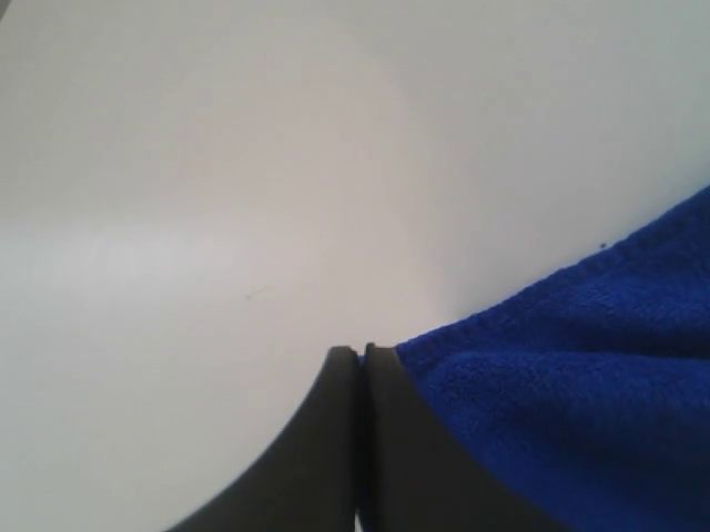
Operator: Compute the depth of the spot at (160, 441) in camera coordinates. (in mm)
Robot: 224
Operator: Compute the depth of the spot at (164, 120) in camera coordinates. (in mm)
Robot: 220
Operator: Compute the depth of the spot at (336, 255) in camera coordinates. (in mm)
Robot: 184
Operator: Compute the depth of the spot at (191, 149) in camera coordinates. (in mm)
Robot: 214
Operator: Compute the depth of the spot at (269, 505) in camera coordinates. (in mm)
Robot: 64
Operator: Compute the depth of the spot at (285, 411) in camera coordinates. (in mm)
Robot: 195
